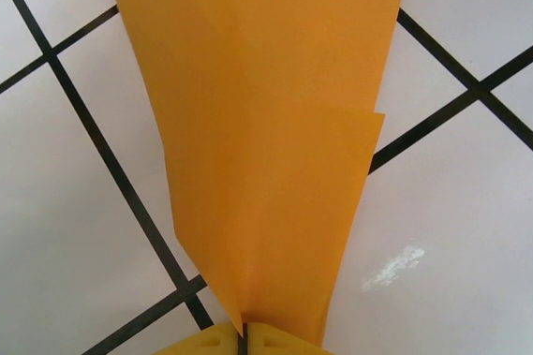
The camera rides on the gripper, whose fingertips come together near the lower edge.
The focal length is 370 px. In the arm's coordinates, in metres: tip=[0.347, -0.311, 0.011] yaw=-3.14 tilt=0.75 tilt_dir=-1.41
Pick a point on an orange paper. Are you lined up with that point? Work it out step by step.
Orange paper: at (263, 69)
Going straight down, the gripper lands at: (245, 341)
Gap right in the image: about 0.006 m
Gap up in the image: about 0.077 m
Image right, in the arm's axes = (cos(yaw), sin(yaw)) = (cos(-3.14), sin(-3.14)) = (-1.000, -0.002)
Image up, in the arm's axes = (-sin(yaw), cos(yaw)) = (0.002, -1.000)
Move = gap right * image right + gap up * image up = 0.006 * (-1.000, -0.002) + 0.077 * (0.002, -1.000) = (-0.006, -0.077) m
Goal = tip + move = (0.347, -0.311) + (-0.006, -0.077) = (0.341, -0.388) m
Distance to move = sqrt((-0.006)^2 + (-0.077)^2) = 0.077 m
Lined up (within 0.02 m)? 0.077 >= 0.02, so no
